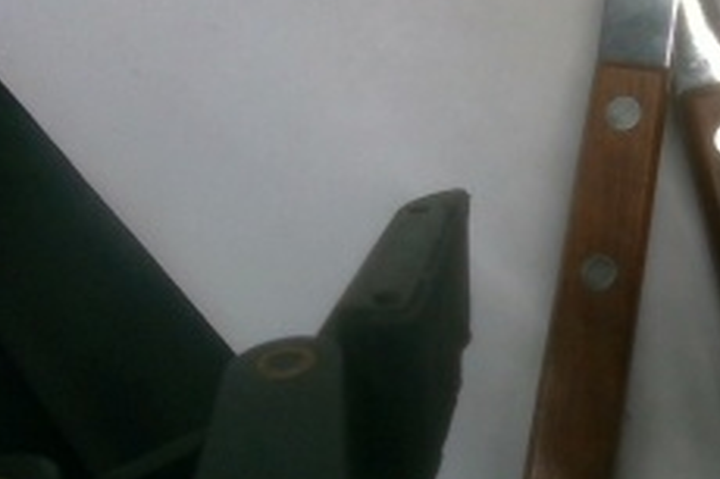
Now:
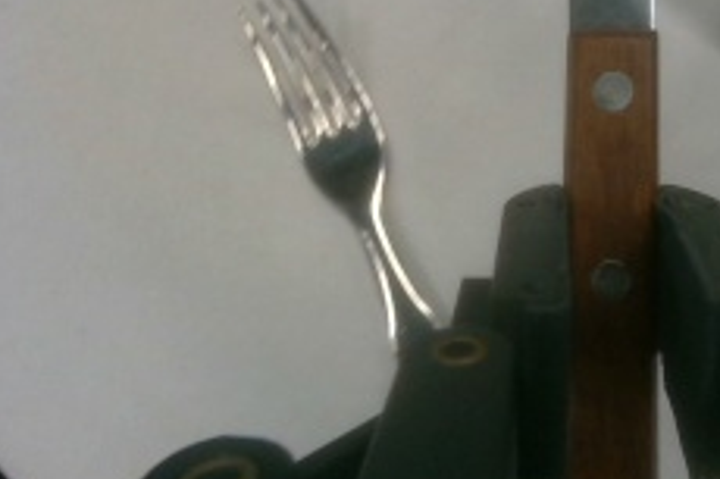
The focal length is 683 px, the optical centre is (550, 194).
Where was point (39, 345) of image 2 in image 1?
[152, 47]
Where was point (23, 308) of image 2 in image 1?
out of view
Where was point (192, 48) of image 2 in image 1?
out of view
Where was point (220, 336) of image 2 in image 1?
[408, 55]
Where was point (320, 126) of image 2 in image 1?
out of view
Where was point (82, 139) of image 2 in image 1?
out of view
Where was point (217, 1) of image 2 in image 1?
out of view
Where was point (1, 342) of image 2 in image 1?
[100, 38]
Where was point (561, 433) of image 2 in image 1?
on the gripper
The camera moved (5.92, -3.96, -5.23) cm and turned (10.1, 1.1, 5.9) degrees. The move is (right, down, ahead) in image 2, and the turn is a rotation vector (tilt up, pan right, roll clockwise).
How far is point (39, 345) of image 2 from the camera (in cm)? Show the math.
In image 1: (152, 47)
Lens distortion: small
Without the rotation = (152, 47) rotated by (-10.1, -1.1, -5.9) degrees = (134, 210)
Disparity in y = 210 - 345 = -135 px
Pixels from centre = 210 - 194 = 16 px
Depth = (focal length * move down - pixels from centre * move ahead) / disparity = (683 * (-3.96) - 16 * (-5.23)) / (-135) = (-2704.68 - (-83.68)) / (-135) = -2621 / (-135) = 19.4 cm
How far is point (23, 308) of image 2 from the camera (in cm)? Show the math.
In image 1: out of view, so can't triangulate
Depth by eye: about 19.2 cm
